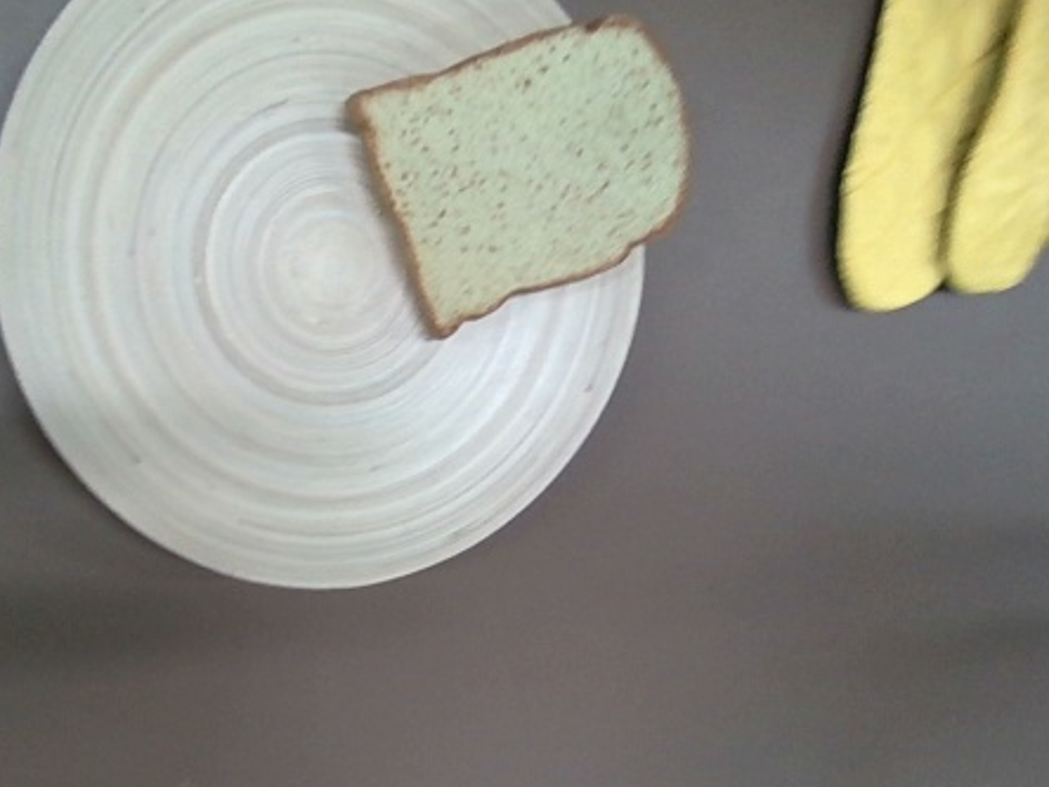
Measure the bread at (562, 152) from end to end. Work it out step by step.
True span ~ 14.1 cm
Edges: (392, 217), (682, 107)
Span in the image = sqrt((682 - 392)**2 + (217 - 107)**2) = 310 px
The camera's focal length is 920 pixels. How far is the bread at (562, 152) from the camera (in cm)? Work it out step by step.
Depth = focal length * true span / span in the image = 920 * 14.1 / 310 = 41.8 cm
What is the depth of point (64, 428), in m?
0.395
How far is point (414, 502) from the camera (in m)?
0.464
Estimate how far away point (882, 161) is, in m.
0.527
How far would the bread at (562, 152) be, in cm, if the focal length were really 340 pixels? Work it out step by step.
Depth = focal length * true span / span in the image = 340 * 14.1 / 310 = 15.5 cm
